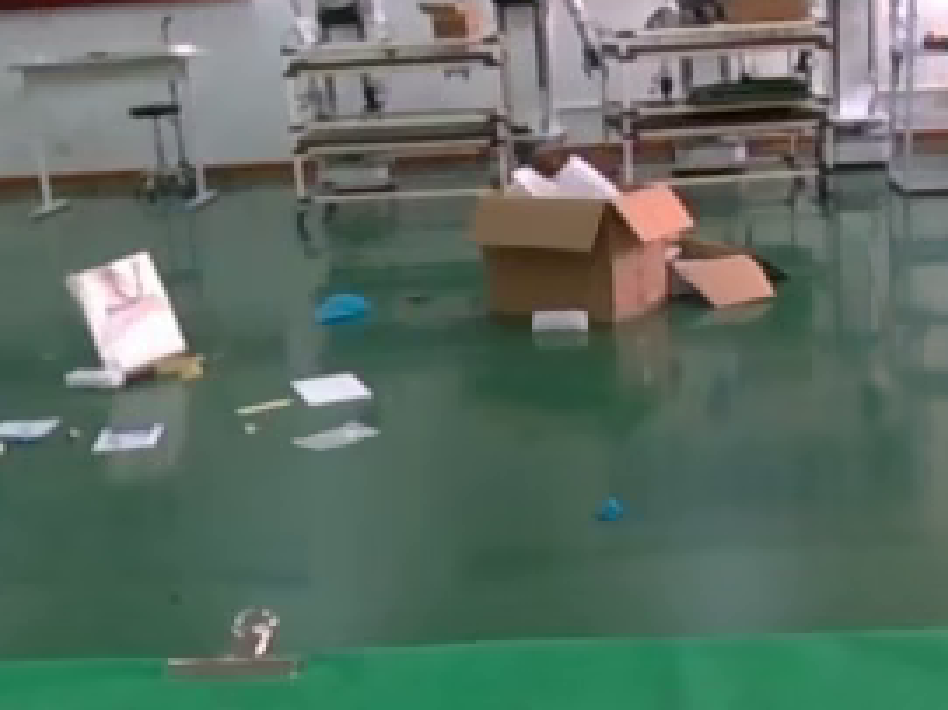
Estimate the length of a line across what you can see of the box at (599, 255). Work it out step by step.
Real size ≈ 58.4 cm
Edges: (485, 261), (667, 253)
Apparent size = sqrt((667 - 485)^2 + (261 - 253)^2) = 182 px
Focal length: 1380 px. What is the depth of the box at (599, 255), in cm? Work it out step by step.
Distance = focal length * real size / apparent size = 1380 * 58.4 / 182 = 442.8 cm
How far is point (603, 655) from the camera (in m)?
0.753
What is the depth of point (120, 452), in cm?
358.8
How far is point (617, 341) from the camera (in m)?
4.453
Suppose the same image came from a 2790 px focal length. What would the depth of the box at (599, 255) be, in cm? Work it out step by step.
Distance = focal length * real size / apparent size = 2790 * 58.4 / 182 = 895.3 cm
